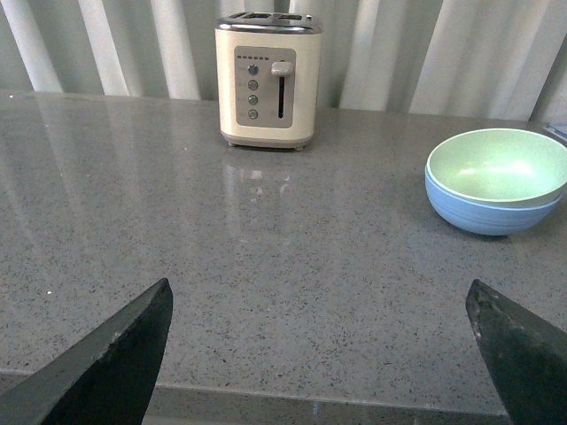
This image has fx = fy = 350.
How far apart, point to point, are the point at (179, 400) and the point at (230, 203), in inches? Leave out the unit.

9.4

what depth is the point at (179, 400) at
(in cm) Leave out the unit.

23.3

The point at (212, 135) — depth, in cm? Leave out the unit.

62.5

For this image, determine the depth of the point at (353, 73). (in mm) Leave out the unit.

738

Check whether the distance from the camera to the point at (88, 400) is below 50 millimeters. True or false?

false

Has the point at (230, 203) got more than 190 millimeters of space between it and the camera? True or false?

true

